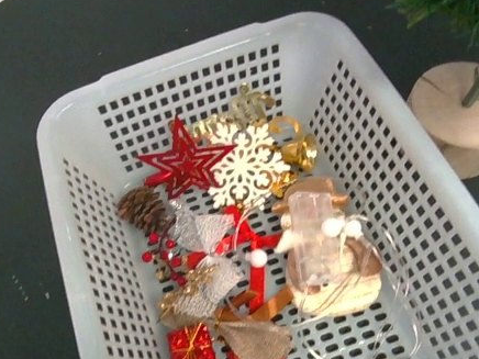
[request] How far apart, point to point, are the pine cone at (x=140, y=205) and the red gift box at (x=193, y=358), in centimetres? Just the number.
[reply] 13.9
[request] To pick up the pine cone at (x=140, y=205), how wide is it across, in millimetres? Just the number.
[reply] 45
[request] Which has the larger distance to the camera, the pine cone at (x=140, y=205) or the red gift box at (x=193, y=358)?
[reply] pine cone
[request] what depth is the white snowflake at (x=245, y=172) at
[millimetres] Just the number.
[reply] 395
